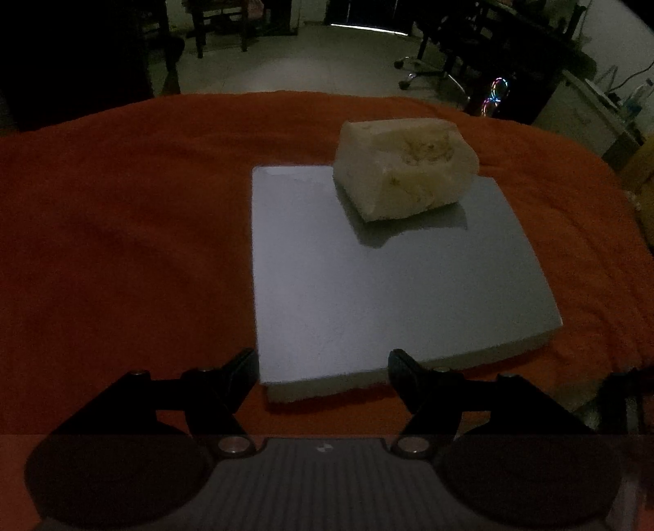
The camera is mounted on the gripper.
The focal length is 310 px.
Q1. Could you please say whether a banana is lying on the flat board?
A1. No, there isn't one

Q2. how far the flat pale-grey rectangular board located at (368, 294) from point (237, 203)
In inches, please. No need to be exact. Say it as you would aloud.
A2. eight inches

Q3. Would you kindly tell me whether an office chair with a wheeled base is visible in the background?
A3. Yes, it is

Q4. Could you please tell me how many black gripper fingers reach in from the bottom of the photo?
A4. Two

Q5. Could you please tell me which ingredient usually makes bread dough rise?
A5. Yeast

